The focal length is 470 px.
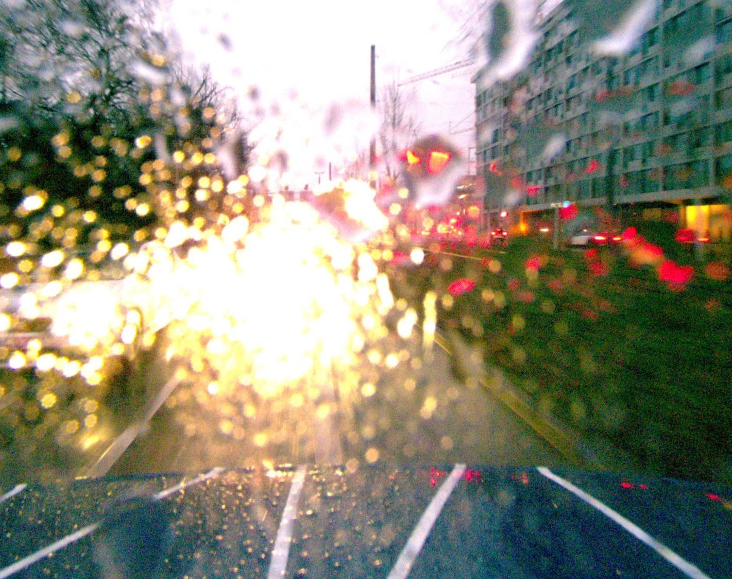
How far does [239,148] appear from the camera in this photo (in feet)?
118

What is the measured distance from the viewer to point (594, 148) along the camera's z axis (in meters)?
59.9

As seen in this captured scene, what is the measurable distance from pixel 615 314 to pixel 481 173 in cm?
3035

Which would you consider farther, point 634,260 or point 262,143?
point 262,143

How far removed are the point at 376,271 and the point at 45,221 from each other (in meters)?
11.4

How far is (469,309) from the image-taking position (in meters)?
8.87

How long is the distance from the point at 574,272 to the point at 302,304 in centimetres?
864

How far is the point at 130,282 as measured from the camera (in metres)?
5.73

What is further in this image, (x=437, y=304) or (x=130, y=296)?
(x=437, y=304)

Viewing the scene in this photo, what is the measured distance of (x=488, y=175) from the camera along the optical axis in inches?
1487

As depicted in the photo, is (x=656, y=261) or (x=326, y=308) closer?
(x=326, y=308)

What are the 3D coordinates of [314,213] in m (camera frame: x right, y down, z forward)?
(-1.64, -2.34, 14.08)

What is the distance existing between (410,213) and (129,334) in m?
63.9

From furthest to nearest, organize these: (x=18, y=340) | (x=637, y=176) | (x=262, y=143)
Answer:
1. (x=637, y=176)
2. (x=262, y=143)
3. (x=18, y=340)

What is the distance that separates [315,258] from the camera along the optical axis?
1460 cm

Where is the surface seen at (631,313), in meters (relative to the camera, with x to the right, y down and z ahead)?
(4.50, 0.35, 8.94)

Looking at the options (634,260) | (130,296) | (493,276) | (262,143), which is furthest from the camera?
(262,143)

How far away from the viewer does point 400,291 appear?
439 inches

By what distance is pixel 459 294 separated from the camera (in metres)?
11.1

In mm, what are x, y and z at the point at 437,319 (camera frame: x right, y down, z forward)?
(1072, 446, 7865)

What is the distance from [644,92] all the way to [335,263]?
50431 millimetres

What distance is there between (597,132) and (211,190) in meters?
47.6

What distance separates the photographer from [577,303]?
9.79m
